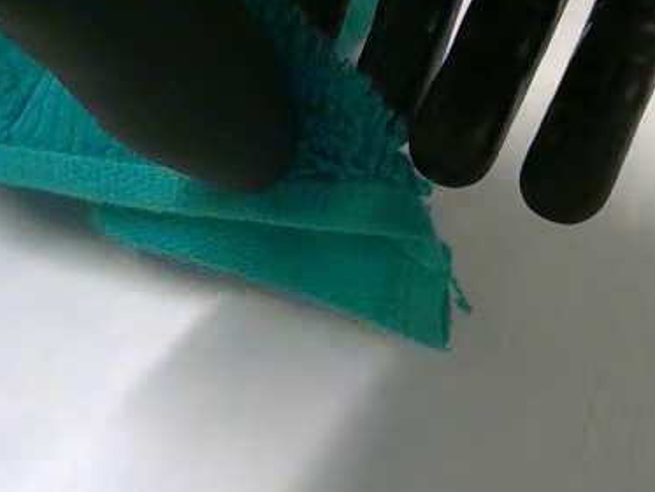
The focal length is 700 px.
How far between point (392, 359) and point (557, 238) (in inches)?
3.14

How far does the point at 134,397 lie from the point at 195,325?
31 mm

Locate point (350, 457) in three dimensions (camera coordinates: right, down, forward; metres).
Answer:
(0.006, 0.058, 0.195)

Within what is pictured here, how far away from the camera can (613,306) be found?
8.84 inches

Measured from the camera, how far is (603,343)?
0.704ft

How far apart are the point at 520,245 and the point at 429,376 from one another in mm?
65

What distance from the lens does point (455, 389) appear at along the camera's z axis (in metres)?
0.207

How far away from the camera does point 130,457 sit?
0.202 metres

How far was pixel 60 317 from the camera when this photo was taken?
242mm

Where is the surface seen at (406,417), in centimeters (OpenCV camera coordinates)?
(2.3, 4.9, 20.2)

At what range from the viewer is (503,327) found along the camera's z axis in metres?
0.221

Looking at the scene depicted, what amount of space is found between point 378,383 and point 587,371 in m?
0.063

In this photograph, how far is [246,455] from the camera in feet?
0.653

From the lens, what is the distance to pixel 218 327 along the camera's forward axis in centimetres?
23.3

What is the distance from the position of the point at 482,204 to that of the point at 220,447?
0.131 metres

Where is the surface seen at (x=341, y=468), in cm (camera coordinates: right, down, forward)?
(0.4, 6.1, 19.4)

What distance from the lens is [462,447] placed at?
19.4 centimetres

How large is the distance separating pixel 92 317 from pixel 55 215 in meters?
0.060
